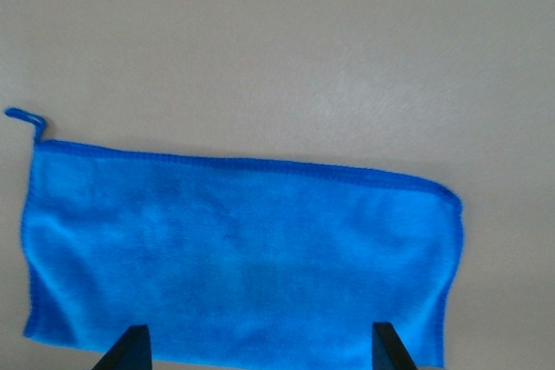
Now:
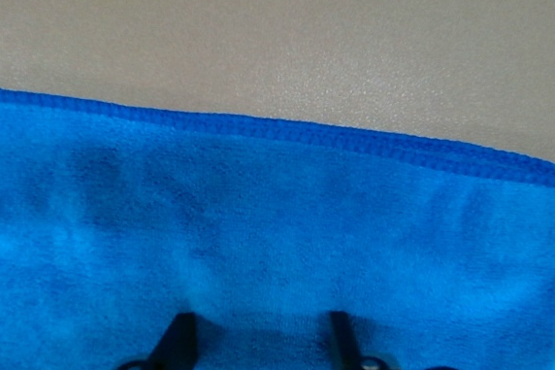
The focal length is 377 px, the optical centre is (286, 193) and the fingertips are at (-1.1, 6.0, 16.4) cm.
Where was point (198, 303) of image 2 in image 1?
[227, 266]
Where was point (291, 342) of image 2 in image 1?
[282, 287]
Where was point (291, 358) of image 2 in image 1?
[282, 296]
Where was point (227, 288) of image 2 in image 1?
[244, 256]
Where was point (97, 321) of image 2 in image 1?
[169, 279]
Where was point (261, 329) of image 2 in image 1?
[265, 280]
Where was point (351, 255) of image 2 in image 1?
[314, 235]
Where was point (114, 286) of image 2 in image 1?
[178, 258]
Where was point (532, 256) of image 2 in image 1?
[418, 232]
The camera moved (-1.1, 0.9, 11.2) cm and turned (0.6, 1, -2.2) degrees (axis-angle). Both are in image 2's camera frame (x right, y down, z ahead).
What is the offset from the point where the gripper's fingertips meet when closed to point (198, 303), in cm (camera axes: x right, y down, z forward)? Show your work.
Same point in image 1: (227, 266)
Lens distortion: small
With the camera's turn undone = (227, 266) rotated by (-0.6, -1, 2.2) degrees = (217, 268)
Shift in y = 268 − 303 = -35 px
Pixels from centre = 268 − 193 = 75 px
Depth = (focal length × move down − pixels from centre × move ahead) / shift = (377 × 0.9 − 75 × 11.2) / (-35) = (339.3 − 840) / (-35) = -500.7 / (-35) = 14.3 cm
Right of the camera = (x − centre x) × depth / focal length = (198 − 286) × 14.3 / 377 = -3.3 cm
Down from the camera = (y − centre y) × depth / focal length = (303 − 193) × 14.3 / 377 = 4.2 cm
From the fingertips = (right, down, depth) − fingertips = (-3.3, 4.2, 14.3) − (-1.1, 6.0, 16.4) = (-2.2, -1.8, -2.1) cm
Would closing now pinch that exact spot? no
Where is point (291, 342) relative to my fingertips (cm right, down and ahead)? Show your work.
Same point in image 1: (282, 287)
Lens distortion: small
With the camera's turn undone = (282, 287) rotated by (-0.6, -1, 2.2) degrees = (272, 291)
Shift in y = 291 − 342 = -51 px
Pixels from centre = 291 − 193 = 98 px
Depth = (focal length × move down − pixels from centre × move ahead) / shift = (377 × 0.9 − 98 × 11.2) / (-51) = (339.3 − 1097.6) / (-51) = -758.3 / (-51) = 14.9 cm
Right of the camera = (x − centre x) × depth / focal length = (291 − 286) × 14.9 / 377 = 0.2 cm
Down from the camera = (y − centre y) × depth / focal length = (342 − 193) × 14.9 / 377 = 5.9 cm
From the fingertips = (right, down, depth) − fingertips = (0.2, 5.9, 14.9) − (-1.1, 6.0, 16.4) = (1.3, -0.1, -1.5) cm
Would closing now pinch that exact spot? yes
